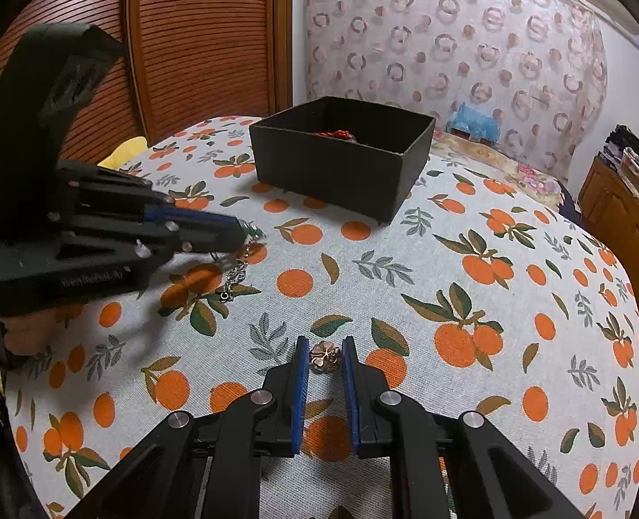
Looking at the spot at [478, 287] and the spot at [526, 439], the camera sits closer to the spot at [526, 439].
The spot at [259, 415] is at a depth of 7 cm.
Looking through the camera, the spot at [328, 287] is about 16 cm away.
The depth of the spot at [539, 157] is 135 cm.
The spot at [423, 230] sits 19 cm from the camera.
The real-world distance between the spot at [526, 439] and the spot at [298, 327] is approximately 14 cm.
The distance from the camera to the spot at [298, 327] is 14 cm.
